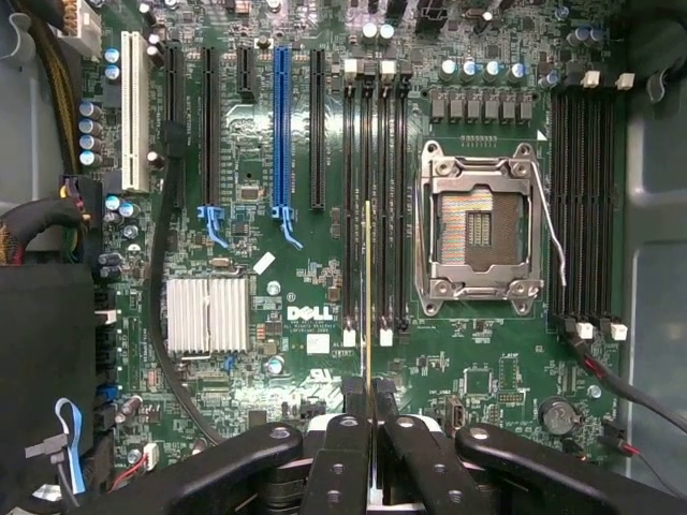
In this picture, how far from the camera is the spot at pixel x=598, y=130? I need it in mm. A rough figure will do.
Answer: 252 millimeters from the camera.
Estimate the camera's range to the spot at pixel x=440, y=105. I need it in mm. A rough figure will do.
Answer: Roughly 243 millimeters from the viewpoint.
What's the z-distance of the spot at pixel x=34, y=226 from the camera? I need it in mm. A rough figure will do.
Answer: Depth: 177 millimeters.
depth of the spot at pixel x=215, y=65
I need it in mm. A rough figure will do.
Answer: Its depth is about 240 millimeters.
Tell me the distance between the spot at pixel x=261, y=349 and the spot at pixel x=301, y=465. I need it in mm. A rough figure will do.
Answer: It comes to 159 millimeters.
